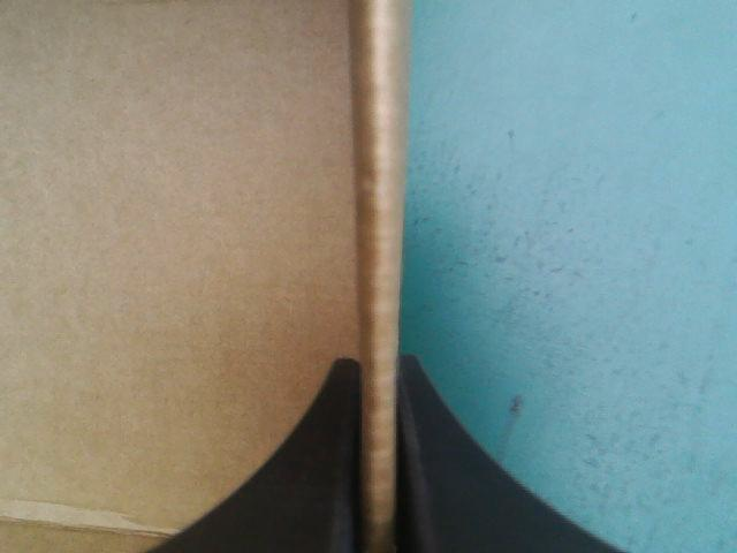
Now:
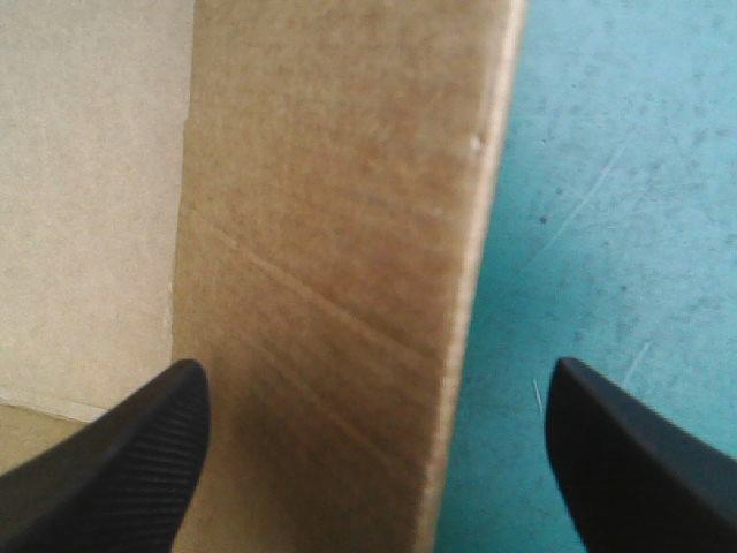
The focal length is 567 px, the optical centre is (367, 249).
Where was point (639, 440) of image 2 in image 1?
on the gripper
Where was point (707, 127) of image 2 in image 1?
[418, 218]
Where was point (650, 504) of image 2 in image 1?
on the gripper
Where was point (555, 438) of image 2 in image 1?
on the gripper
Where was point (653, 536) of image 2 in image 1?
on the gripper
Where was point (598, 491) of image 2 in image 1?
on the gripper
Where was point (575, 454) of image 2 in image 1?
on the gripper
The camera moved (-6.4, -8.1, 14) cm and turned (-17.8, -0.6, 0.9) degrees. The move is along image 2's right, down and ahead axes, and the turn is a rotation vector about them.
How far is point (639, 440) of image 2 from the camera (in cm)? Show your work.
In image 1: it moves with the camera, so can't triangulate
Depth by eye ≈ 8.6 cm
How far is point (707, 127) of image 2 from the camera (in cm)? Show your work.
In image 1: (418, 218)
Lens distortion: small
Without the rotation = (418, 218) rotated by (17.8, 0.6, -0.9) degrees = (426, 31)
Disparity in x = 426 − 707 = -281 px
Pixels from centre = 426 − 367 = 59 px
Depth = (focal length × move right − pixels from centre × move ahead) ÷ disparity = (567 × (-6.4) − 59 × 14) ÷ (-281) = (-3628.8 − 826) ÷ (-281) = -4454.8 ÷ (-281) = 15.9 cm
